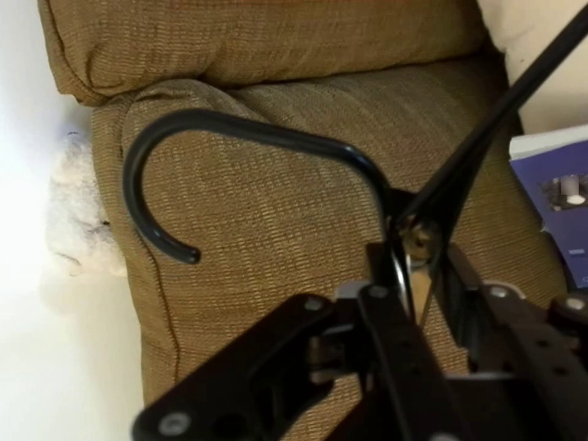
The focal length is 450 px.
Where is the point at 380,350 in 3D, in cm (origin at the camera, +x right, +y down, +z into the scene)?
(1.8, 2.7, 9.4)

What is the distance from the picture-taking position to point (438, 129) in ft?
1.413

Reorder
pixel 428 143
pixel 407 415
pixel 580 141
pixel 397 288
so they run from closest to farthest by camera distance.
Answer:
pixel 407 415 → pixel 397 288 → pixel 580 141 → pixel 428 143

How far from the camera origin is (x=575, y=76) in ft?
1.103

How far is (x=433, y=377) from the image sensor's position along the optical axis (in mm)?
83

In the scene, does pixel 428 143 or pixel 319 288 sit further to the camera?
pixel 428 143

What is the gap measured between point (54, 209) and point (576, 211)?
523mm

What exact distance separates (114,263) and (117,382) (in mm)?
149

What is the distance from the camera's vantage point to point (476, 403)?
0.278 feet

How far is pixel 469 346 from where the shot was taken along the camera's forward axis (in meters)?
0.126

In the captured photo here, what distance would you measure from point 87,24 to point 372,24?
25.1 centimetres

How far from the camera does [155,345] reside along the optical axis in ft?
1.383

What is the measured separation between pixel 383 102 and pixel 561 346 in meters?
0.373

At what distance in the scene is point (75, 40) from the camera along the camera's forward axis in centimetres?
37.6

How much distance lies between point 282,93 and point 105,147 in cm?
16.8

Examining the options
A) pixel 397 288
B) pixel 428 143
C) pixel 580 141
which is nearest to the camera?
pixel 397 288

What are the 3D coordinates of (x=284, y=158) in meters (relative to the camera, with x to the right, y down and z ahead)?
(-0.008, -0.053, 0.387)

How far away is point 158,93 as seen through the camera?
40.1 cm

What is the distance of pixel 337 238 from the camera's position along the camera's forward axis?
381 millimetres

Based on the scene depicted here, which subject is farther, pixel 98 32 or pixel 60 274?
pixel 60 274

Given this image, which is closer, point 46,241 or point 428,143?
point 428,143

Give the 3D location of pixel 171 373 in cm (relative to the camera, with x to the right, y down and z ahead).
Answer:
(-10.8, 13.6, 40.7)
